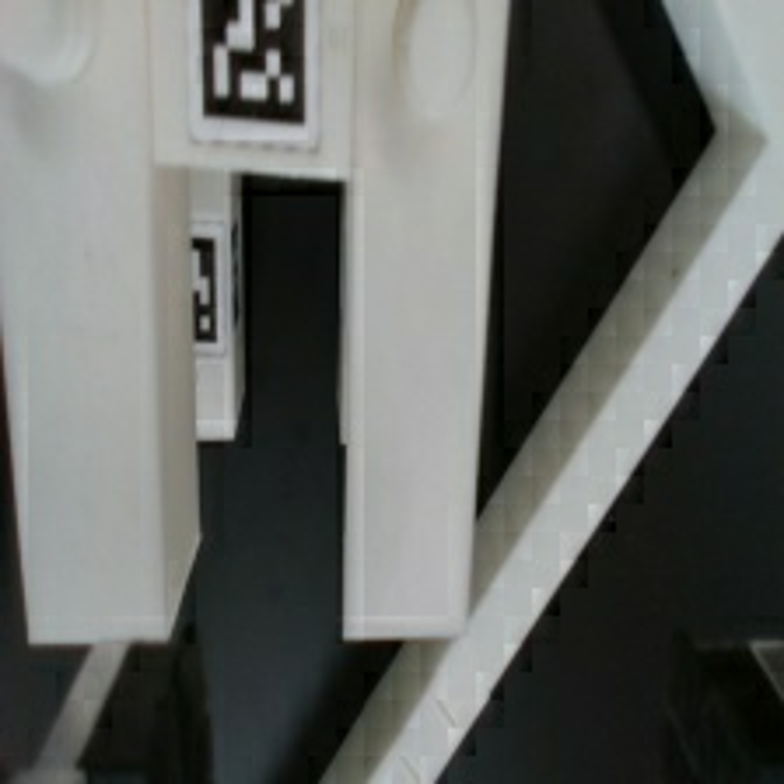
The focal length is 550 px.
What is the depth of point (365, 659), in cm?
24.5
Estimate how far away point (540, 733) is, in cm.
26.5
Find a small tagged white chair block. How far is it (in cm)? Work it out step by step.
Location: (421, 215)
Edges: (347, 315), (484, 323)
Size in the image = sqrt((484 - 347)**2 + (323 - 315)**2) = 137 px
True size ~ 3.0 cm
Distance = focal length * true size / size in the image = 550 * 3.0 / 137 = 12.0 cm
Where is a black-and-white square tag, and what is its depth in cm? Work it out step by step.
Location: (253, 64)
Edges: (190, 73), (316, 73)
Size in the image = 316 - 190 = 126 px
True size ~ 2.4 cm
Distance = focal length * true size / size in the image = 550 * 2.4 / 126 = 10.5 cm
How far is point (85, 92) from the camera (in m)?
0.107
